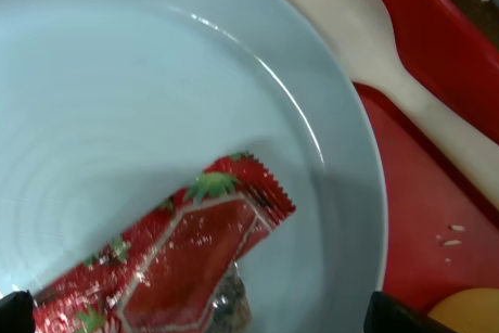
<question>Which way should the white spoon located at (347,14) slide to get closer to the centre of the photo, left or right?</question>
<answer>left</answer>
<question>If the white spoon located at (347,14) were pushed sideways toward the image's nearest edge, would it go right or left?</question>
<answer>right</answer>
